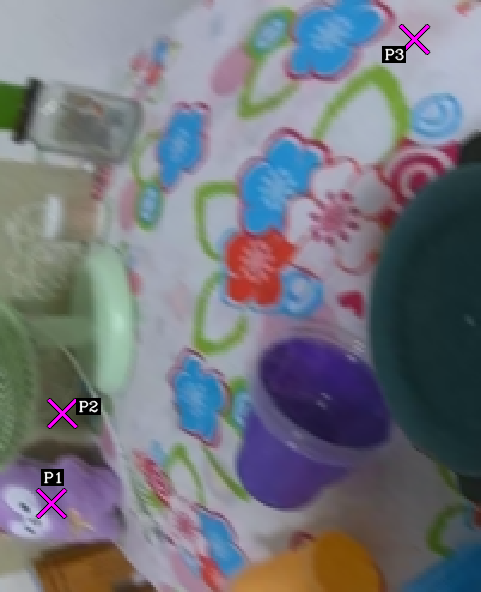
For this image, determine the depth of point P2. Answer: 20.6 inches
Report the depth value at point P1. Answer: 16.1 inches
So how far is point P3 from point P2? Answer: 23.0 inches
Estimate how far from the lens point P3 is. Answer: 6.8 inches
